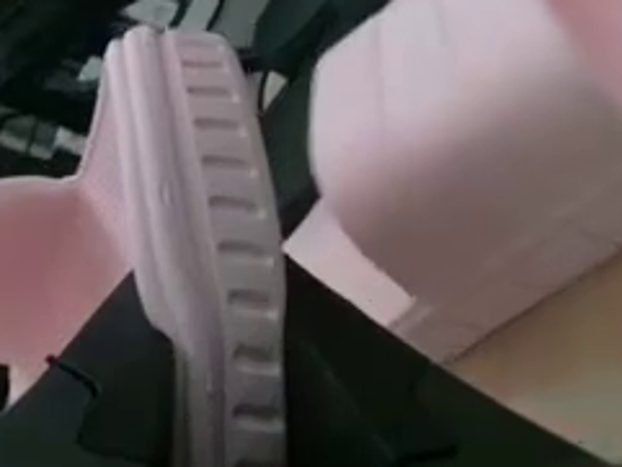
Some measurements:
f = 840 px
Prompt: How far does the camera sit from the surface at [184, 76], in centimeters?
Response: about 10.4 centimeters

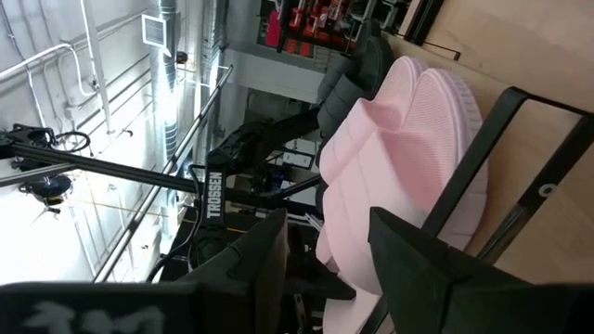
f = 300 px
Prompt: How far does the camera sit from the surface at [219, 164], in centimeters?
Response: about 53.6 centimeters

